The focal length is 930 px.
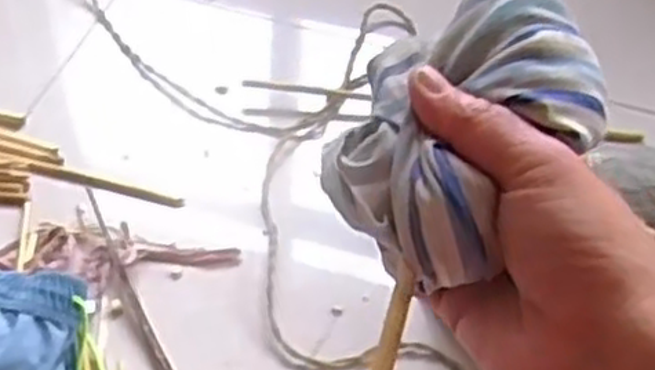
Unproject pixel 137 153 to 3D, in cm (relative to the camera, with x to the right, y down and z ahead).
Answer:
(-21.7, -3.5, 105.2)

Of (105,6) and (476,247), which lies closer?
(476,247)

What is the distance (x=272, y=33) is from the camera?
4.053ft

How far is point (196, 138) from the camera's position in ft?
3.613

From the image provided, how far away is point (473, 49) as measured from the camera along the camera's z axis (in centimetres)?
32.6

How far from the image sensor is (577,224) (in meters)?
0.282

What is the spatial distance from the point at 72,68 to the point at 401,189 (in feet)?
2.908

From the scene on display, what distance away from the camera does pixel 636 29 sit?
1301 millimetres

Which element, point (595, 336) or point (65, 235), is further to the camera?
point (65, 235)

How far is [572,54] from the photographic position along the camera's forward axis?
1.042 feet

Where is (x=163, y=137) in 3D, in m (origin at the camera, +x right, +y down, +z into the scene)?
(-0.194, -0.056, 1.090)

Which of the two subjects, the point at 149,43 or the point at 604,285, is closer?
the point at 604,285

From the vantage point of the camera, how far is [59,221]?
3.191 ft

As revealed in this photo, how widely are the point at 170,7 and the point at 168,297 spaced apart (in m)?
0.475

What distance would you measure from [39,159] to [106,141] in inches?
3.12

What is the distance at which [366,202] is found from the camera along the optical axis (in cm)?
31.9

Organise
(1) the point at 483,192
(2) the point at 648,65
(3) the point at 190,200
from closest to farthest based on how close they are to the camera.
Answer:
1. (1) the point at 483,192
2. (3) the point at 190,200
3. (2) the point at 648,65

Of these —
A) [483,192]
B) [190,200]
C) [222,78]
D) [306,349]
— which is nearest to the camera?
[483,192]

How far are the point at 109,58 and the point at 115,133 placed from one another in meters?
0.134

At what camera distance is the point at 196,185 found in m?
1.045

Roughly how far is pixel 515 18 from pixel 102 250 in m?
0.700

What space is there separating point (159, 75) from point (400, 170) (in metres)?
0.882

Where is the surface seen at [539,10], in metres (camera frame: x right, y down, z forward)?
(0.075, -0.062, 0.329)
